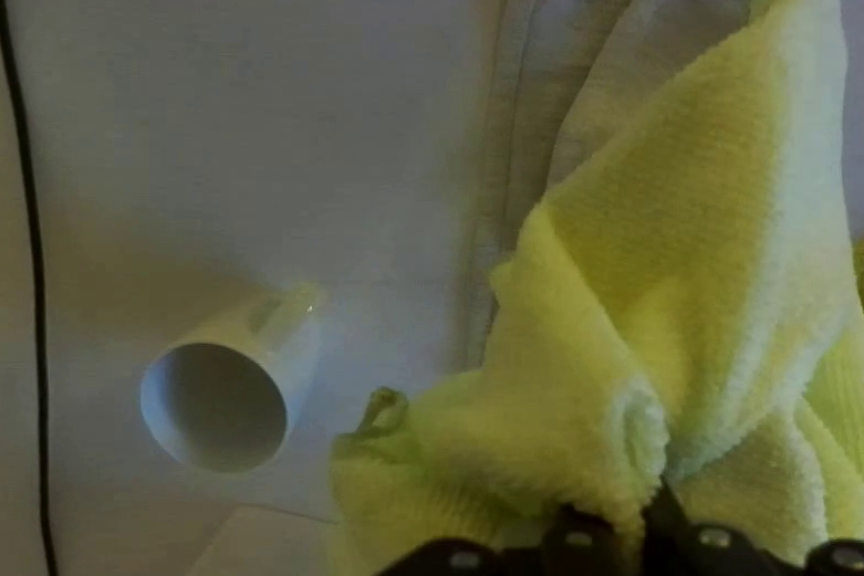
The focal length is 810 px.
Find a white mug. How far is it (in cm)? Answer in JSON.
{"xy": [226, 383], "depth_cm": 49.1}
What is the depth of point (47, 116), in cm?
47.2
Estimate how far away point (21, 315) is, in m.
0.534
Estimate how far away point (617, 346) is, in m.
0.141
